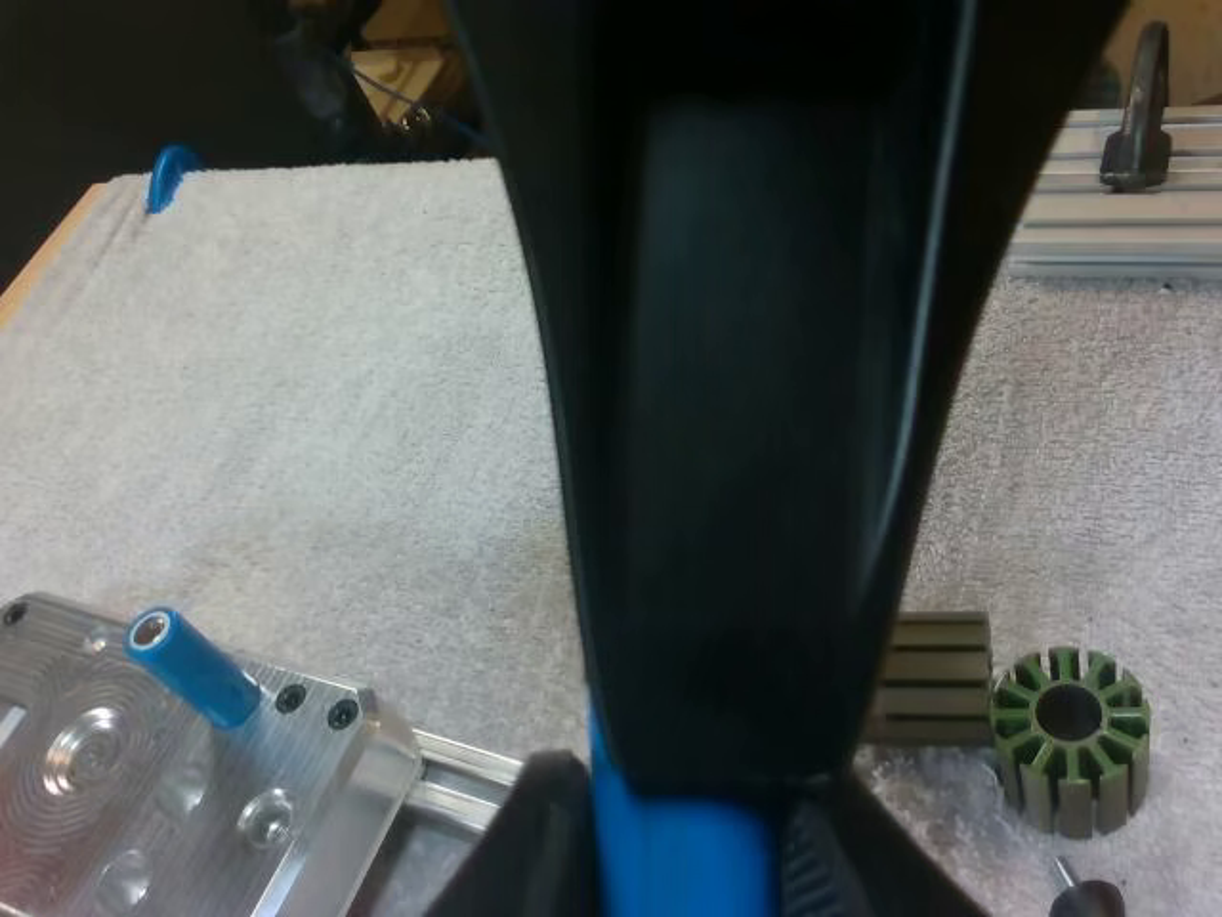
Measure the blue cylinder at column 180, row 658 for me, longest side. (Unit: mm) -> 49
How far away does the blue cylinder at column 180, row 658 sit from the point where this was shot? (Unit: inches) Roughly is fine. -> 14
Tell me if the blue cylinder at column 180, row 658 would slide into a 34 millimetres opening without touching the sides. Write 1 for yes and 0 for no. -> 1
